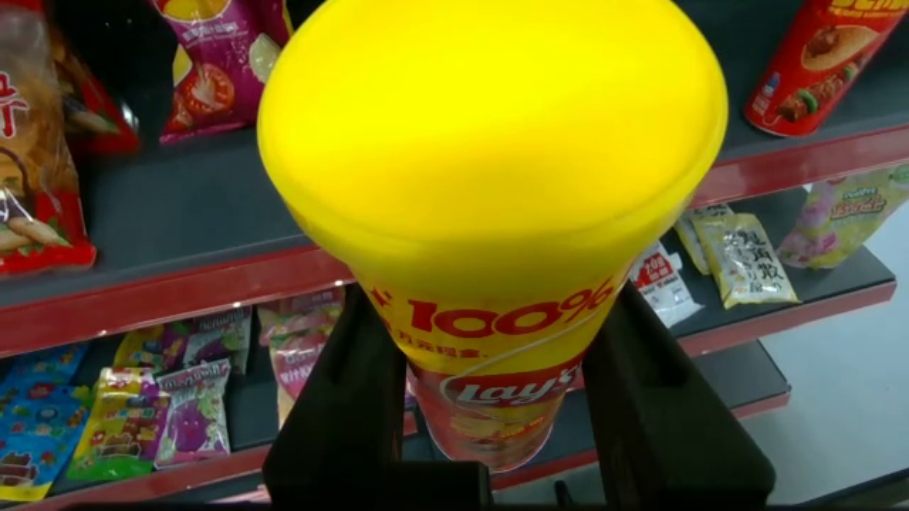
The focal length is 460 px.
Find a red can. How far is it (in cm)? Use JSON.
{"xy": [841, 29], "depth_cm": 35.6}
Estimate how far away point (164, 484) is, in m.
0.66
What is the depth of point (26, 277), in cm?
34.4
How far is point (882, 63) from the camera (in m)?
0.47
